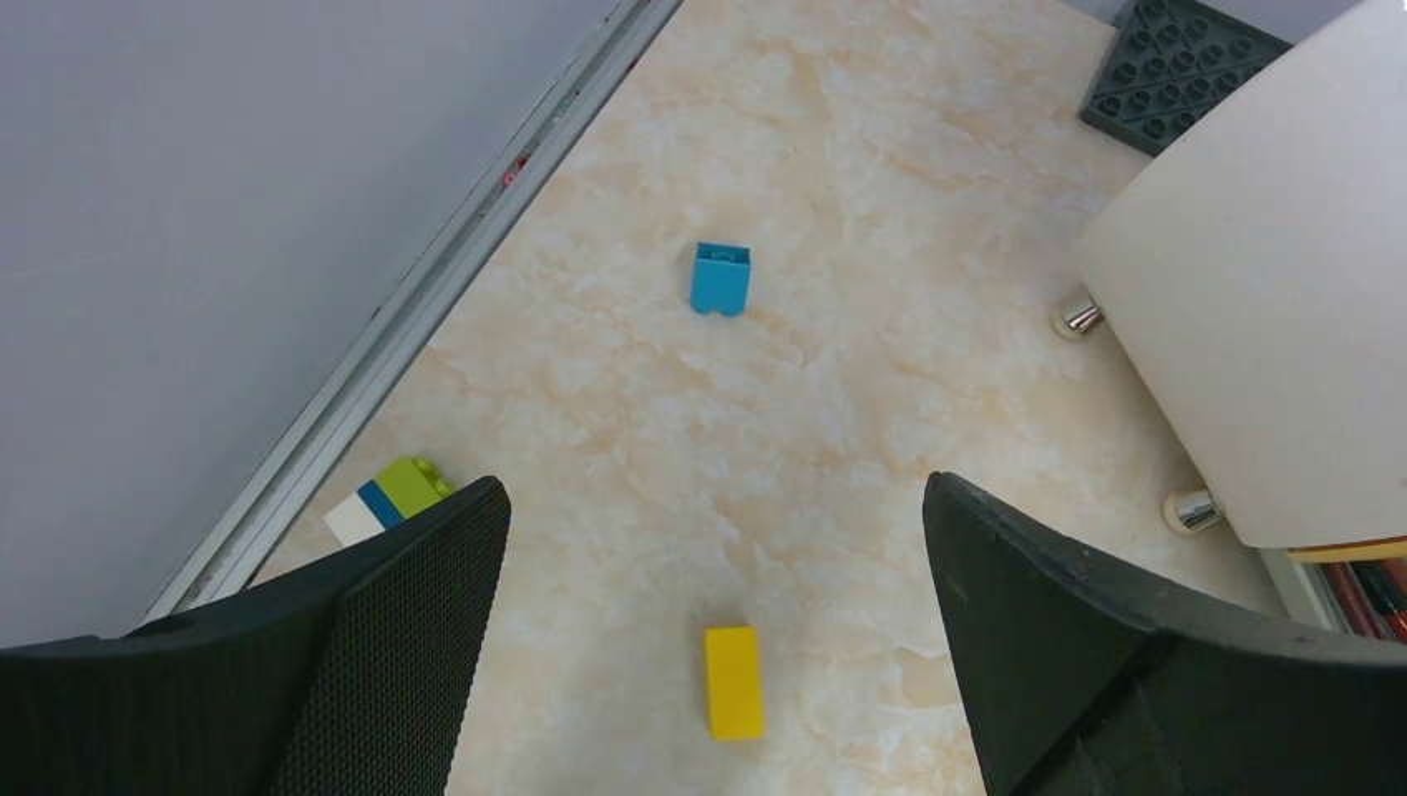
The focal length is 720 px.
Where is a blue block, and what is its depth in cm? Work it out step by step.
Location: (720, 261)
Edge pixels: (717, 311), (725, 245)
Size in pixels = sqrt((725 - 717)**2 + (311 - 245)**2) = 66 px
Physical size ~ 3.7 cm
Distance from the camera = focal length * physical size / size in pixels = 720 * 3.7 / 66 = 40.4 cm
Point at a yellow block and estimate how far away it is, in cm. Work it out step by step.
Location: (730, 642)
Edge pixels: (730, 627), (738, 738)
Size in pixels = sqrt((738 - 730)**2 + (738 - 627)**2) = 111 px
Physical size ~ 5.0 cm
Distance from the camera = focal length * physical size / size in pixels = 720 * 5.0 / 111 = 32.4 cm
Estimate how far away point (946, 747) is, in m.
0.36
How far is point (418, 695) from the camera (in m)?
0.10
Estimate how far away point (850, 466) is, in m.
0.40
